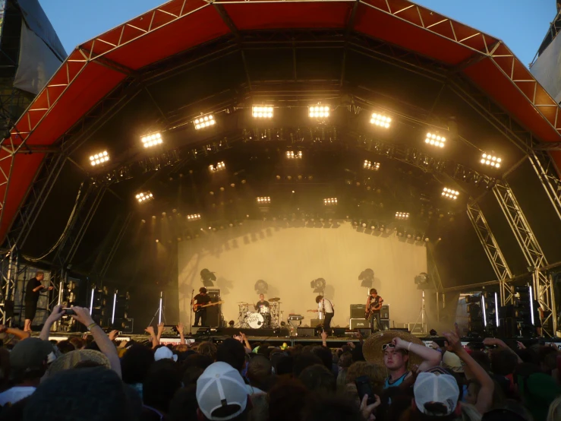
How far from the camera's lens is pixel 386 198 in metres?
22.2

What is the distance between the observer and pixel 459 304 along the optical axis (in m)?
22.3

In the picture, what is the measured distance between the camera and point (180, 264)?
24.2 meters

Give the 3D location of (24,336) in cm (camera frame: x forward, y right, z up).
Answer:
(593, -279, -137)

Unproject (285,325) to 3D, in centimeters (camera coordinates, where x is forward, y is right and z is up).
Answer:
(2100, 20, -443)

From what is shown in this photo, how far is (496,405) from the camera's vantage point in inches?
124

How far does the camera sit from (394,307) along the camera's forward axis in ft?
79.1

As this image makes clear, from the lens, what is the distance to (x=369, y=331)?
15453 mm

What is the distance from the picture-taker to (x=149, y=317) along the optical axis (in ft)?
74.6

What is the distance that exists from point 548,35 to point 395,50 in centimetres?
1286

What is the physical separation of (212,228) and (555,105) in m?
15.3

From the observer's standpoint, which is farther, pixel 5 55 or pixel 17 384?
pixel 5 55

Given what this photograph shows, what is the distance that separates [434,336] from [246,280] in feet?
37.1

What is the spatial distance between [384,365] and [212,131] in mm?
12922

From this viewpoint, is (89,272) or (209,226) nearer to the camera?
(89,272)

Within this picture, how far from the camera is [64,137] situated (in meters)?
14.4

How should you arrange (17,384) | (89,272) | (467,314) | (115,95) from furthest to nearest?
(467,314)
(89,272)
(115,95)
(17,384)

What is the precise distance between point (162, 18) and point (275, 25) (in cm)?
279

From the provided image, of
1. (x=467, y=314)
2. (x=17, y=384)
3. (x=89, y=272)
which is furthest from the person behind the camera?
(x=467, y=314)

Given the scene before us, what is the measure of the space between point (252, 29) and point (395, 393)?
1206cm

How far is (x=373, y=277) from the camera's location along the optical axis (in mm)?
24344

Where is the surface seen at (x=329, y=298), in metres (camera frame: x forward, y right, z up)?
(24.03, 2.18, -3.87)
